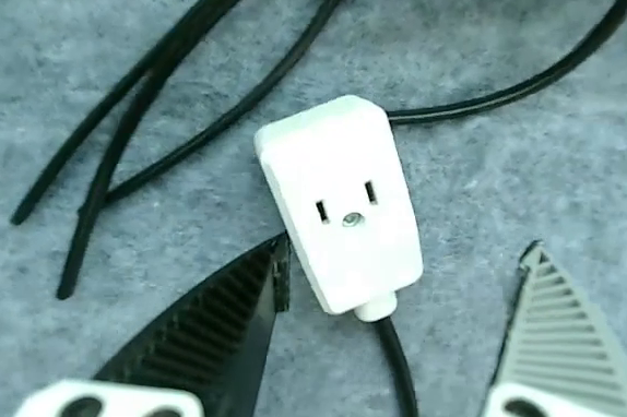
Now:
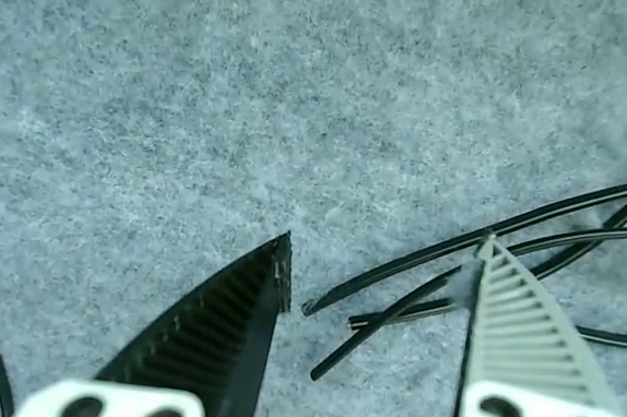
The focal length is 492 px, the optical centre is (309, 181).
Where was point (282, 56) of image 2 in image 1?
out of view
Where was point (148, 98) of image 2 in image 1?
out of view
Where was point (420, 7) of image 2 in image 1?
out of view
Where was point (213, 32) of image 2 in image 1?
out of view
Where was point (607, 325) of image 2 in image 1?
[422, 98]
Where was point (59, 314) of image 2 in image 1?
out of view
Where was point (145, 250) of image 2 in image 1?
out of view
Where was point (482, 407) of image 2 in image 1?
on the gripper
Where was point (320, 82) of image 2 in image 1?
out of view
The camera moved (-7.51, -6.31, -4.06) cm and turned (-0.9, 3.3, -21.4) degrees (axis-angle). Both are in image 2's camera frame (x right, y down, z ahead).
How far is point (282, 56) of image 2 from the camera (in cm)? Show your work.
In image 1: out of view, so can't triangulate
Depth ~ 14.7 cm
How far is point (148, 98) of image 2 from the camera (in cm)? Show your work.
In image 1: out of view, so can't triangulate
Depth ~ 14.8 cm
